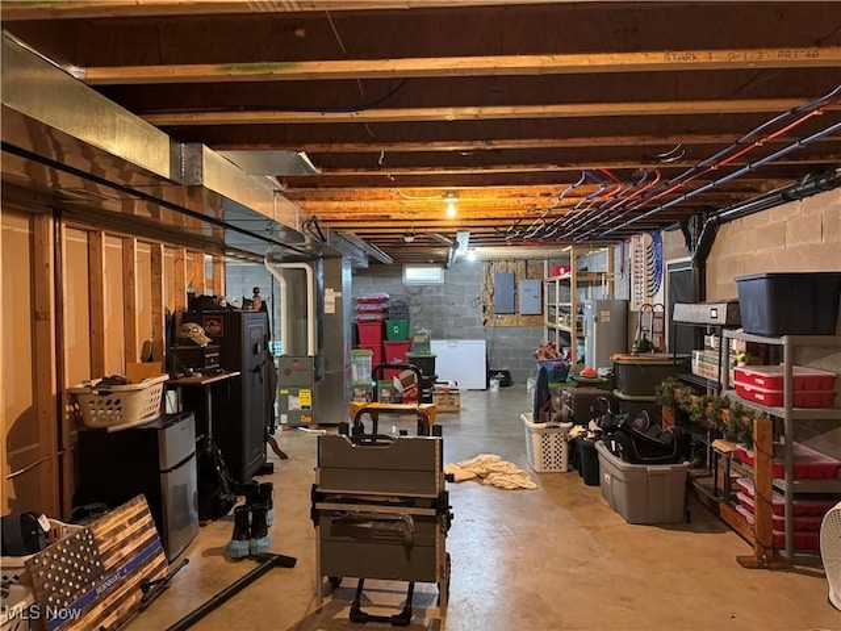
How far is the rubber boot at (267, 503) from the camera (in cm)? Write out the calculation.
Edges: (267, 481), (268, 526)
True span ≈ 26.8 cm
Span in the image = √((268 - 267)² + (526 - 481)²) = 45 px
Focal length ≈ 550 px
Distance from the camera = focal length · true span / span in the image = 550 · 26.8 / 45 = 327.6 cm
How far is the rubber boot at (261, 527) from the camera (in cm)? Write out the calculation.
Edges: (258, 504), (258, 556)
True span ≈ 30.1 cm
Span in the image = 556 - 504 = 52 px
Distance from the camera = focal length · true span / span in the image = 550 · 30.1 / 52 = 318.4 cm
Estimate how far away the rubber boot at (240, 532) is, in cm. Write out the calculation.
Edges: (238, 505), (238, 560)
True span ≈ 31.2 cm
Span in the image = 560 - 505 = 55 px
Distance from the camera = focal length · true span / span in the image = 550 · 31.2 / 55 = 312.0 cm
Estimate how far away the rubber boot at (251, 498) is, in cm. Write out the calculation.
Edges: (251, 479), (251, 512)
True span ≈ 19.5 cm
Span in the image = 512 - 479 = 33 px
Distance from the camera = focal length · true span / span in the image = 550 · 19.5 / 33 = 325.0 cm
